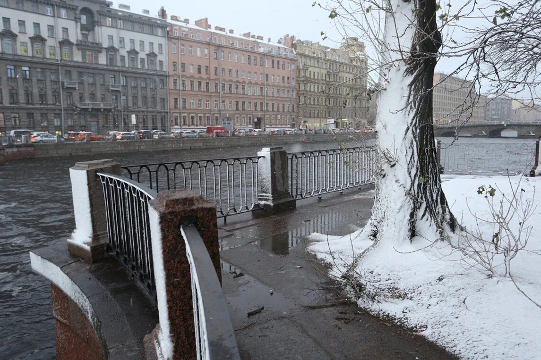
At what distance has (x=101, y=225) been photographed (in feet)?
15.1

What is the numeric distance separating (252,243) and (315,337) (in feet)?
8.58

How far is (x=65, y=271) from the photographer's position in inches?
169

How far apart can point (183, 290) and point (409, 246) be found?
2749 millimetres

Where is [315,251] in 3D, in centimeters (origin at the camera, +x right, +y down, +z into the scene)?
(60, 94, 505)

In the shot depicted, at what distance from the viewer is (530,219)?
5.71m

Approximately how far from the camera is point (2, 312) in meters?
6.62

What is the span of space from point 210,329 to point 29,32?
70.6 m

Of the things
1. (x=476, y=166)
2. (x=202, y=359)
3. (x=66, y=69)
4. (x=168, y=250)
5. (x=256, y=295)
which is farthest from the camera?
(x=66, y=69)

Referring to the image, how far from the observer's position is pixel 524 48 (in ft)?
11.8

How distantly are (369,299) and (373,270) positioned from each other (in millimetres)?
458

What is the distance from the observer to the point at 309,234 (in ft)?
19.8

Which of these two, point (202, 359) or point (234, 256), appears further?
point (234, 256)

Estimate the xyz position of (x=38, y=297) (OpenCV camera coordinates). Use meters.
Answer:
(-4.32, 2.21, 7.17)

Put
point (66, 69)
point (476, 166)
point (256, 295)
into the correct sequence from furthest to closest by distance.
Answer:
point (66, 69)
point (476, 166)
point (256, 295)

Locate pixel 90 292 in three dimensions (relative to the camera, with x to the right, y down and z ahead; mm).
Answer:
(-1767, 1108, 3765)

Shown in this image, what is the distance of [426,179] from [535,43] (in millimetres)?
1633

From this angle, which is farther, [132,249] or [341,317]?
[132,249]

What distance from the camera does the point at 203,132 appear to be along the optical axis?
2519 inches

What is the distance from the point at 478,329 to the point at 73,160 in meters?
37.3

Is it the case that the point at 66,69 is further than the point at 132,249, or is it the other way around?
the point at 66,69

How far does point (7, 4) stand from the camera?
56376mm

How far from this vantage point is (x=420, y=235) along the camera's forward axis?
4018mm
